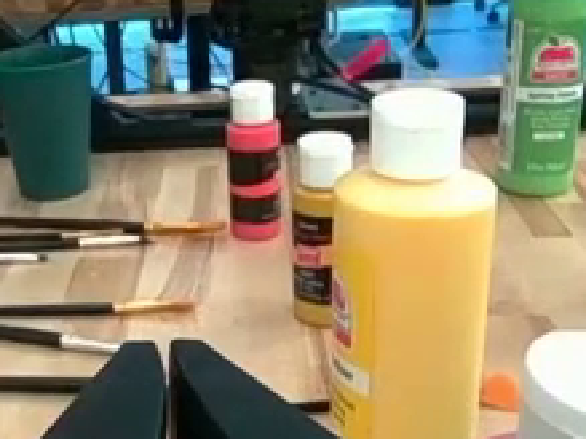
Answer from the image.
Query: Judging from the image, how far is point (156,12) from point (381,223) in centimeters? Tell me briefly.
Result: Straight line: 153.2 cm.
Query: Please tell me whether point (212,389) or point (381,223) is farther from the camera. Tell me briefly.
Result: It would be point (381,223).
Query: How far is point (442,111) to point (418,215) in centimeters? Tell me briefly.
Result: Just about 3.3 cm.
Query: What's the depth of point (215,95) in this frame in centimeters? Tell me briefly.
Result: Roughly 84.2 cm from the viewpoint.
